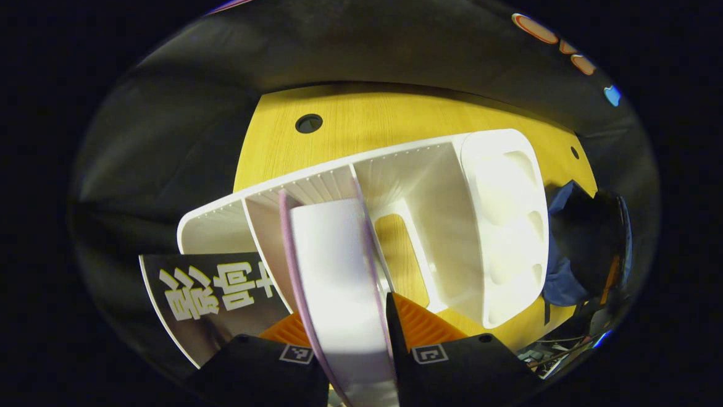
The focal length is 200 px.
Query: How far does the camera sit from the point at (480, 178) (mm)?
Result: The camera is 146 mm from the point at (480, 178).
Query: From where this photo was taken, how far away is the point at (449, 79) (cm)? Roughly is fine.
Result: The camera is 30 cm from the point at (449, 79).
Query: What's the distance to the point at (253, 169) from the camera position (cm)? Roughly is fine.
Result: 37 cm or so.
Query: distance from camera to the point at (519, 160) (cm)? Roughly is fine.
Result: The point at (519, 160) sits about 14 cm away.
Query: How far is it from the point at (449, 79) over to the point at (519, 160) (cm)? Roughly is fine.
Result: That's roughly 29 cm.
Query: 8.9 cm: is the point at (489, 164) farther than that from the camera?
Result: yep
